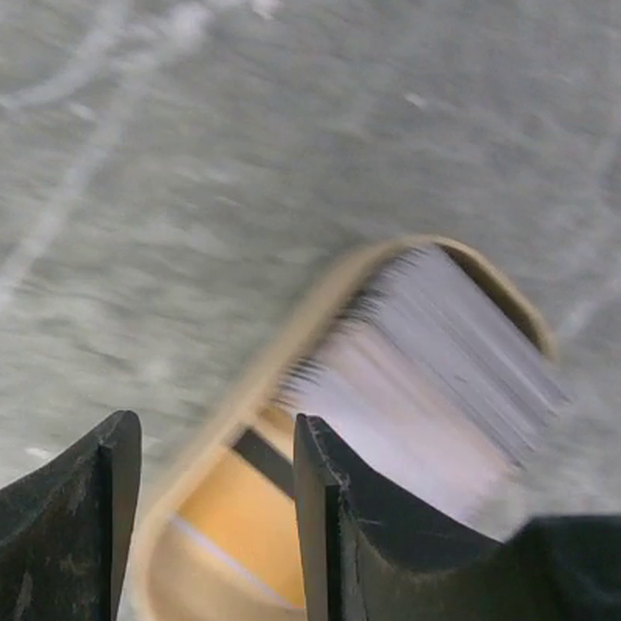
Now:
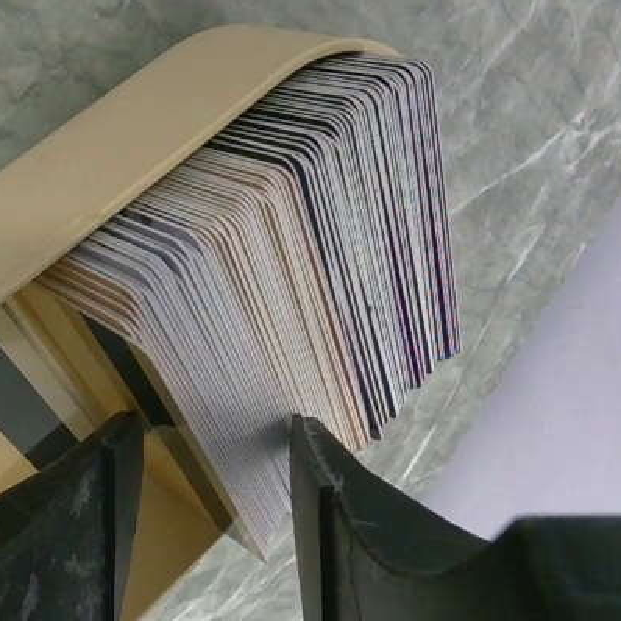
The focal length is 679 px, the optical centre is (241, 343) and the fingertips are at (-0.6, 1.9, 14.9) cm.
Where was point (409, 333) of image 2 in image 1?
[512, 391]
